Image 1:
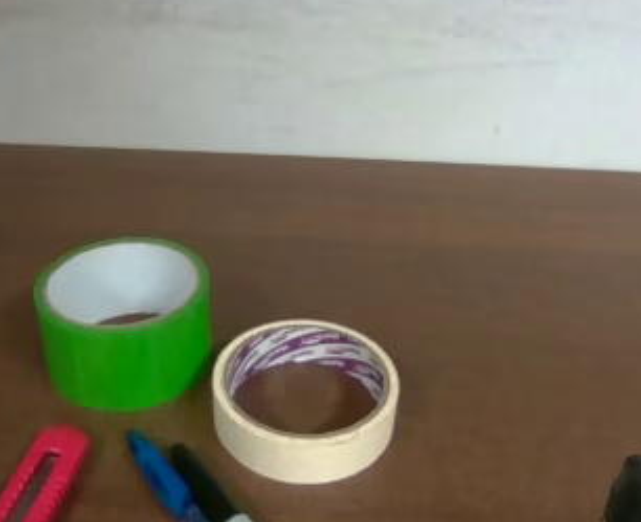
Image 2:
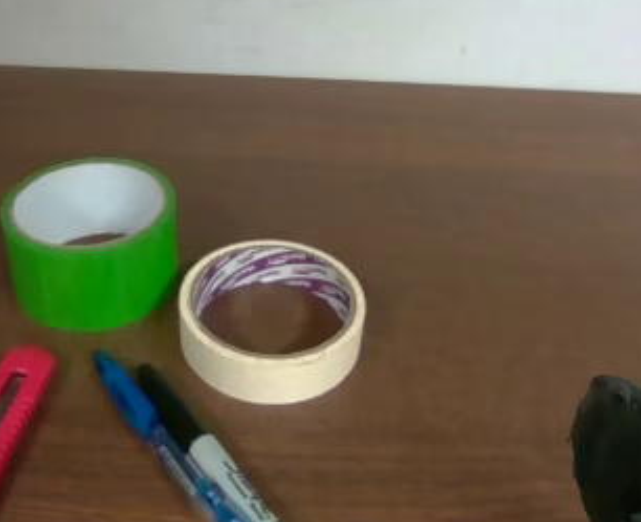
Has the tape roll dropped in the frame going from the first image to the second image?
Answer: No
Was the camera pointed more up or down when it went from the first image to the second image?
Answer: Down
